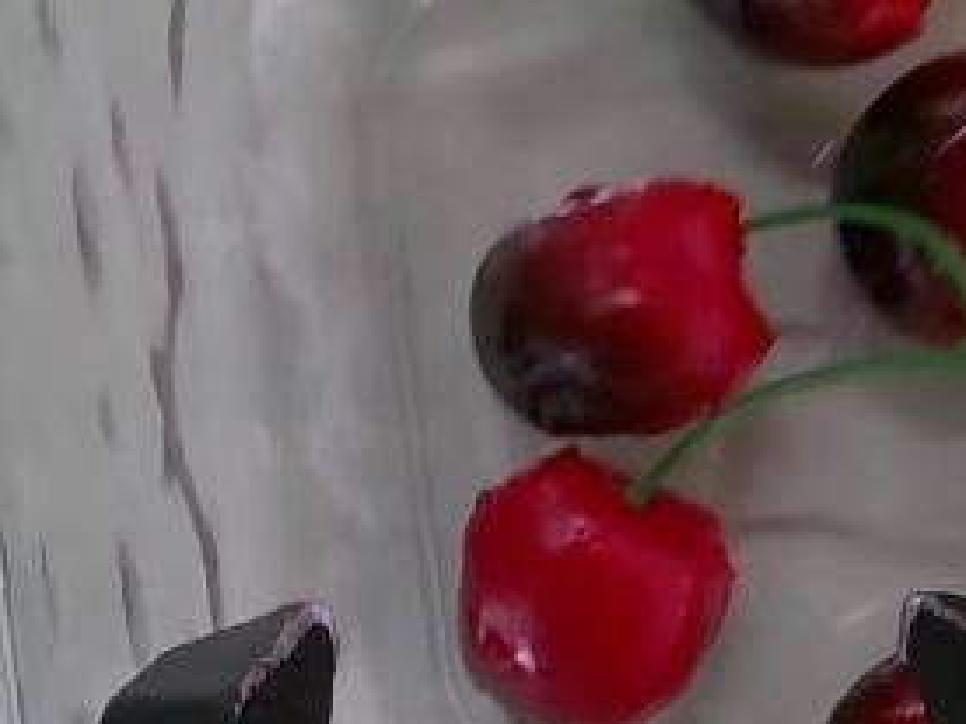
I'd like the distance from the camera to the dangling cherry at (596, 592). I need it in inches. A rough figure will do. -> It's 6 inches away.
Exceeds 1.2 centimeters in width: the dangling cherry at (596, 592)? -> yes
